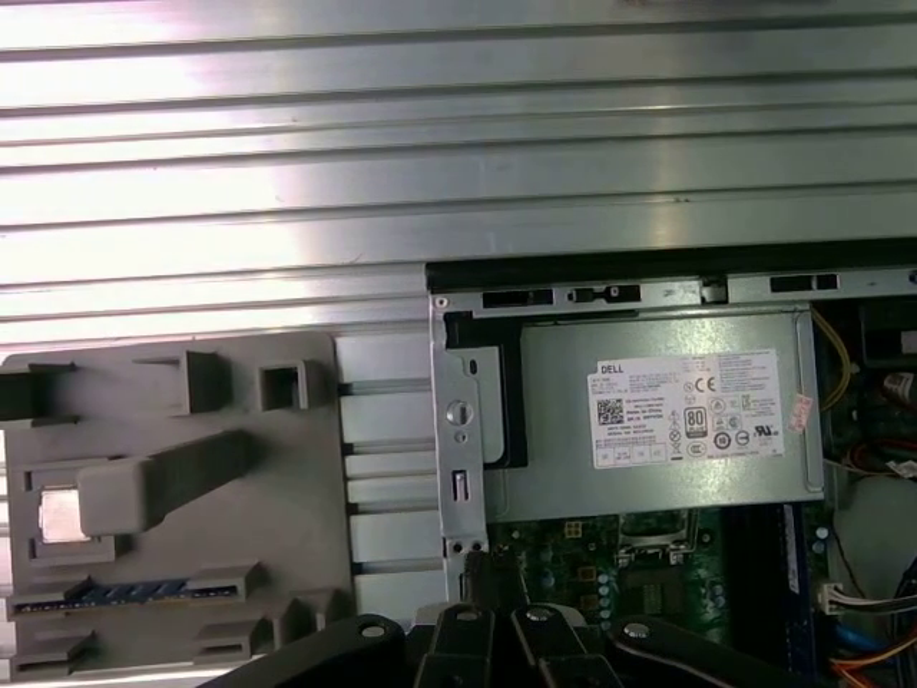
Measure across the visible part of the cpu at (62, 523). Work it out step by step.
Real span ≈ 3.3 cm
Endpoints: (61, 490), (64, 543)
Span in pixels = sqrt((64 - 61)^2 + (543 - 490)^2) = 53 px
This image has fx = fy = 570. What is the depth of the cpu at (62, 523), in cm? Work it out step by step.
Distance from the camera = focal length * real span / span in pixels = 570 * 3.3 / 53 = 35.5 cm
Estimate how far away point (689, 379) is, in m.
0.226
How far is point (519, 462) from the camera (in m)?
0.214
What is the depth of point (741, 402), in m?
0.226
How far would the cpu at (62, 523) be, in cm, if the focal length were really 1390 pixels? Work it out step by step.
Distance from the camera = focal length * real span / span in pixels = 1390 * 3.3 / 53 = 86.5 cm
